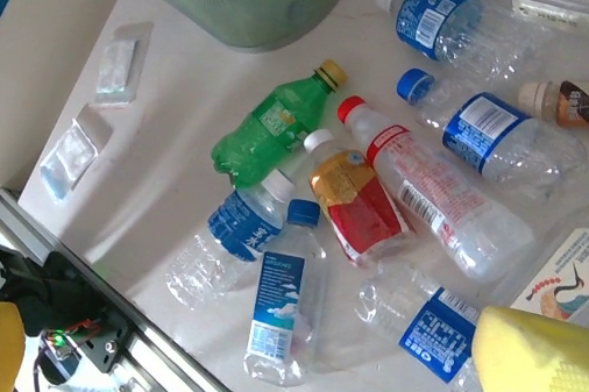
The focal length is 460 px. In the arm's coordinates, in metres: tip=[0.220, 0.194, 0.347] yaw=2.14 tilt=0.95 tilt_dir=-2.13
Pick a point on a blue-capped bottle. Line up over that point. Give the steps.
Blue-capped bottle: pixel (517, 151)
Spot straight below the gripper: (452, 334)
Offset right in the image: about 0.061 m
Offset up in the image: about 0.126 m
Image right, in the arm's axes = (cos(yaw), sin(yaw)) = (cos(2.14), sin(2.14)) = (-0.539, 0.842)
Image up, in the arm's axes = (-sin(yaw), cos(yaw)) = (-0.842, -0.539)
Move = offset right * image right + offset up * image up = 0.061 * (-0.539, 0.842) + 0.126 * (-0.842, -0.539) = (-0.139, -0.017) m
Goal = tip + move = (0.220, 0.194) + (-0.139, -0.017) = (0.081, 0.177) m
Distance to move = sqrt((-0.139)^2 + (-0.017)^2) = 0.140 m
Lined up to begin with (within 0.02 m)? 0.140 >= 0.02, so no
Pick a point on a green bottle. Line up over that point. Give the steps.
Green bottle: pixel (276, 128)
Spot straight below the gripper: (452, 334)
Offset right in the image: about -0.136 m
Offset up in the image: about 0.190 m
Image right, in the arm's axes = (cos(yaw), sin(yaw)) = (cos(2.14), sin(2.14)) = (-0.539, 0.842)
Image up, in the arm's axes = (-sin(yaw), cos(yaw)) = (-0.842, -0.539)
Move = offset right * image right + offset up * image up = -0.136 * (-0.539, 0.842) + 0.190 * (-0.842, -0.539) = (-0.087, -0.217) m
Goal = tip + move = (0.220, 0.194) + (-0.087, -0.217) = (0.133, -0.023) m
Distance to move = sqrt((-0.087)^2 + (-0.217)^2) = 0.234 m
Lined up to begin with (within 0.02 m)? 0.234 >= 0.02, so no
